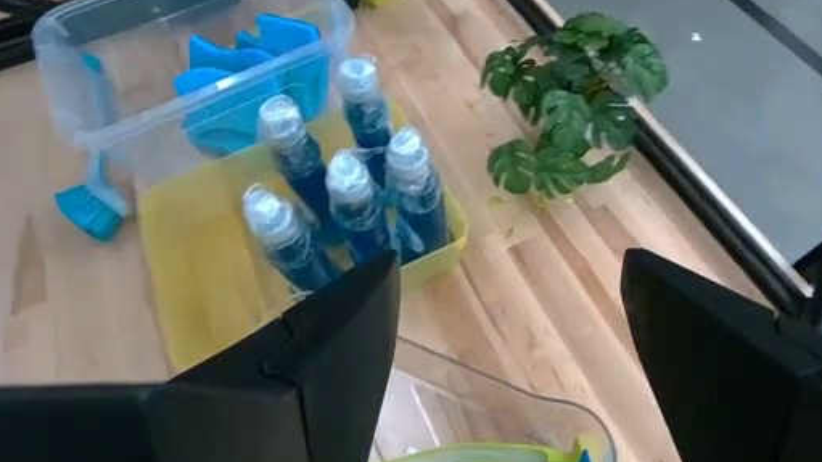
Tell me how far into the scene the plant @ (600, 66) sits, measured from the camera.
49.2 centimeters
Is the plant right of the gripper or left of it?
right
